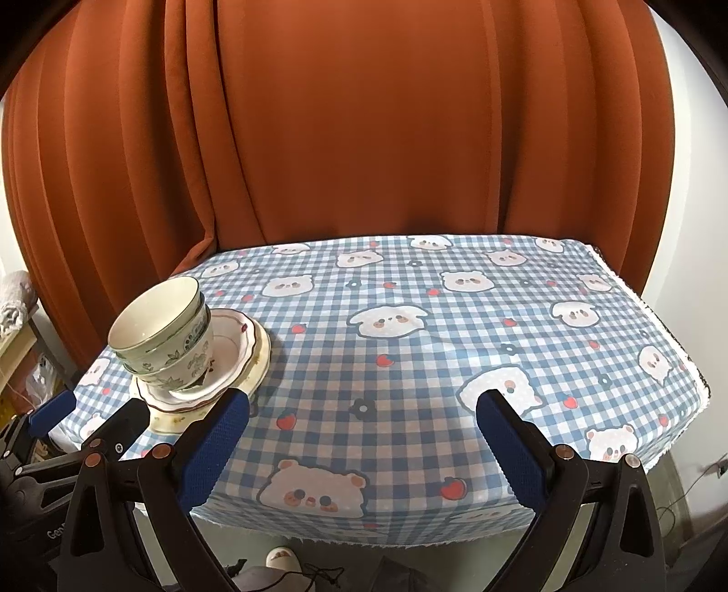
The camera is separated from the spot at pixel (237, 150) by 52.9 cm.
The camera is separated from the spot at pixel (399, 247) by 63.5 cm.
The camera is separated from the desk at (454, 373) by 32.5 cm.
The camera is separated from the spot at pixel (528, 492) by 6.2 cm.
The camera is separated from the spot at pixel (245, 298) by 49.5 cm.
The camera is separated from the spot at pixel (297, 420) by 28.4 cm.
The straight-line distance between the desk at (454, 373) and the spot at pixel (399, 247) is 38.3 cm.
